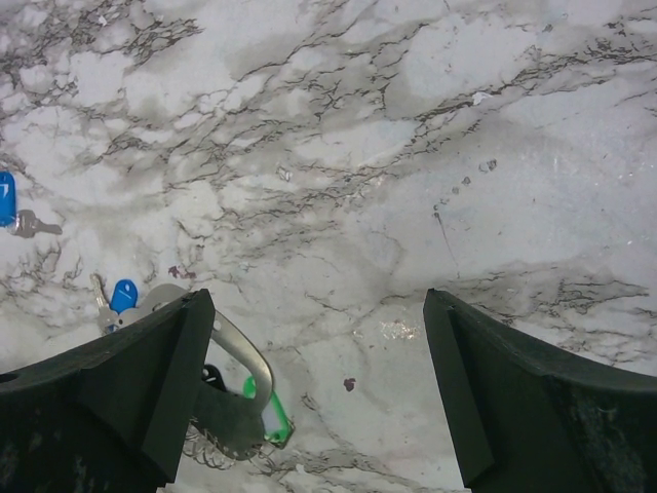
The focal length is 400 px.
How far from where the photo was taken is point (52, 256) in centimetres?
34.3

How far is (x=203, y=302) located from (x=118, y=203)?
0.699 feet

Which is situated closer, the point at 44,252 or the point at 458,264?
the point at 458,264

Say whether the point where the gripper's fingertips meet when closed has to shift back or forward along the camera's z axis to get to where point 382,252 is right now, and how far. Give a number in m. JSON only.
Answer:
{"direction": "forward", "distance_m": 0.094}

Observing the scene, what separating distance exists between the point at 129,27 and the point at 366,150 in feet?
0.673

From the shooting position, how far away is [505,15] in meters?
0.208

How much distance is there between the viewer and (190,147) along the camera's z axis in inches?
11.15

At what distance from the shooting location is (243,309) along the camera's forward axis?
281mm

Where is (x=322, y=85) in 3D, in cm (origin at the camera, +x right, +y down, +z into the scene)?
(-0.5, -10.0, 24.6)

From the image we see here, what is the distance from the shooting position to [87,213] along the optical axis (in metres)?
0.324

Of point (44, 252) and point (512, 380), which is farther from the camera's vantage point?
point (44, 252)

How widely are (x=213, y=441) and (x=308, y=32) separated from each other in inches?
11.54

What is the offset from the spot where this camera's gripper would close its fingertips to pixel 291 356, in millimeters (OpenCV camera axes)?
(-22, 53, 122)

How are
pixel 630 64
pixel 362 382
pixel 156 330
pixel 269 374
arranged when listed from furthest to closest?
pixel 269 374, pixel 362 382, pixel 630 64, pixel 156 330

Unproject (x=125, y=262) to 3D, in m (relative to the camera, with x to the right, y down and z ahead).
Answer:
(-0.162, 0.010, 0.314)

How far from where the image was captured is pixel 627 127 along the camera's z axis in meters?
0.195

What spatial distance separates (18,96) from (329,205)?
29.6 cm

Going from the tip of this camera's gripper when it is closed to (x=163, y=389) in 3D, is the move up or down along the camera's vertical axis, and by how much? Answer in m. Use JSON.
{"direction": "down", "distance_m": 0.018}

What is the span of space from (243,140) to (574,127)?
0.194 m

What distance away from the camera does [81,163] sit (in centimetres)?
32.1

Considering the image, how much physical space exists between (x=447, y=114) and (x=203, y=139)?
163 millimetres

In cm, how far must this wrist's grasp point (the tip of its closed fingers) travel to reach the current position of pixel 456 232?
11.3

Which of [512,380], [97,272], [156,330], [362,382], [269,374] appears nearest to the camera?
[512,380]

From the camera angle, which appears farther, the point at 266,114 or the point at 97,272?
the point at 97,272

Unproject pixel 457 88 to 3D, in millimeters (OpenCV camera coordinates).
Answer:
(69, -88, 220)

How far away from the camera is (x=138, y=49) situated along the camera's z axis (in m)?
0.291

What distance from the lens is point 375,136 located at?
23.8 centimetres
